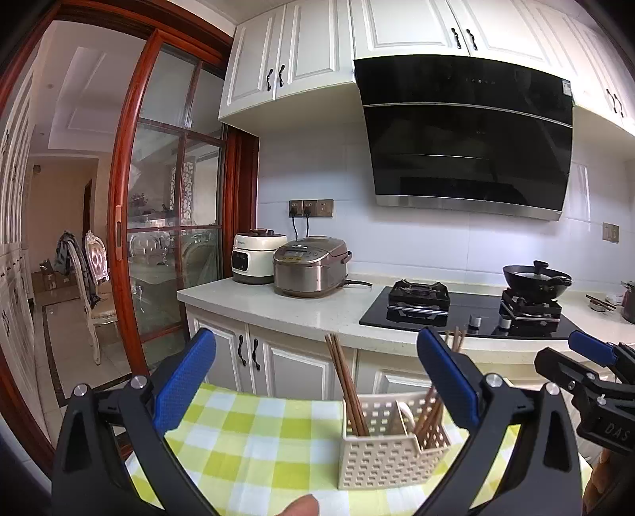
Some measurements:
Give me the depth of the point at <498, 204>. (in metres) Close to 0.795 m.
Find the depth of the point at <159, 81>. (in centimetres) The camera is 75.8 cm from the point at <159, 81>.
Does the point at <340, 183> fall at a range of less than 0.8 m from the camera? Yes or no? no
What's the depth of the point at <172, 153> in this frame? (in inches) Estimated at 38.3 in.
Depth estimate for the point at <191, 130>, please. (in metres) About 1.046 m.
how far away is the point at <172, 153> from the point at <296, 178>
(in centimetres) The distance is about 68.3 cm.
